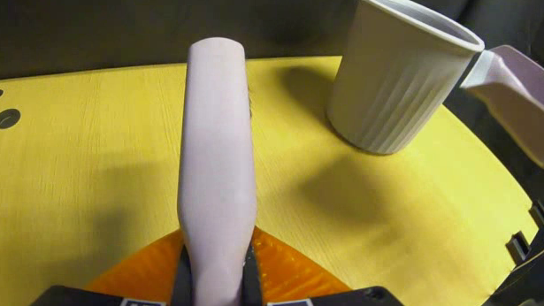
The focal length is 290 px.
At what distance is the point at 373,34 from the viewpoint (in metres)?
0.32

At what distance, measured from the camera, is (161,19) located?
369mm

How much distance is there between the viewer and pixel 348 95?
1.340 feet

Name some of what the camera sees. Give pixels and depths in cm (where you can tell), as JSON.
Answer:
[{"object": "garbage bin", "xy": [404, 80], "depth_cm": 33.3}, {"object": "dustpan", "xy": [525, 104]}, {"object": "broom", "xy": [216, 150], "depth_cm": 12.3}]

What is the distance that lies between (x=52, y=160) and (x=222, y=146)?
0.31 metres

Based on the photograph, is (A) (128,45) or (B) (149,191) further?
(A) (128,45)

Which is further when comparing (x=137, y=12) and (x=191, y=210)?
(x=137, y=12)

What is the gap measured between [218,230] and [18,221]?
0.30m

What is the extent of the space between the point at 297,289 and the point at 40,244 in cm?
29.1

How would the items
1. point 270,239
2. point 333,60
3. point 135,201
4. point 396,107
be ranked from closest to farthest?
point 270,239
point 135,201
point 396,107
point 333,60

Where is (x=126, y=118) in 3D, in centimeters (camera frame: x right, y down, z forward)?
(-21.4, -5.3, 37.5)

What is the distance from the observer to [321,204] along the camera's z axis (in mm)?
354

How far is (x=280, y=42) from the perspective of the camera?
51.1cm

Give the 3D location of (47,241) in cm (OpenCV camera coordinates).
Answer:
(-23.5, 12.8, 22.7)

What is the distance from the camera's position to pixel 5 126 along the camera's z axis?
0.29 m

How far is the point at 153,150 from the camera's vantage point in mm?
351

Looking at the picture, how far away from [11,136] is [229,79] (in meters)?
0.39

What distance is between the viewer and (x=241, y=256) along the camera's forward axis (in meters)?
0.11
